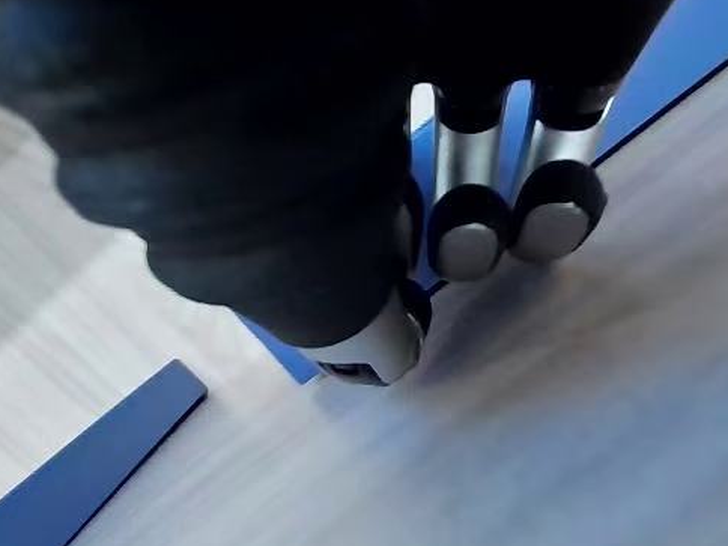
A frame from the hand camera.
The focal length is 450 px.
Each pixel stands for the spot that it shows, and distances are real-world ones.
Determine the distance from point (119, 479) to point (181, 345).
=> approx. 147 mm
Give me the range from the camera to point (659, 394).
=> approx. 57 mm
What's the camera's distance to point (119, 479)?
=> approx. 258 mm
